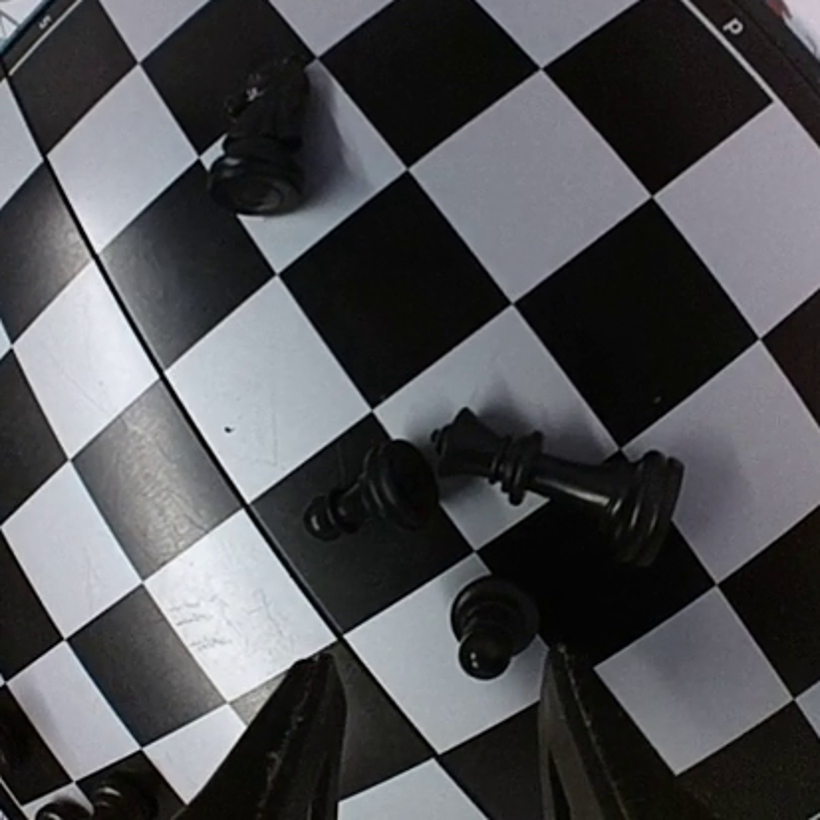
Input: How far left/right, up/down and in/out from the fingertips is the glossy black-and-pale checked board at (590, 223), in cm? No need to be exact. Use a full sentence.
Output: Measured from the fingertips in the gripper frame, the glossy black-and-pale checked board lies 3 cm to the right, 6 cm up and 5 cm forward.
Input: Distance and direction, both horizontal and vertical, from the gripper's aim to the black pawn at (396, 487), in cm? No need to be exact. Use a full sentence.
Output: Pointing the fingers straight at the black pawn at (396, 487) calls for a shift of 1 cm to the left and 2 cm up.
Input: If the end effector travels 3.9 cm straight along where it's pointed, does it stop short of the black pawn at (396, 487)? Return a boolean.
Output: false
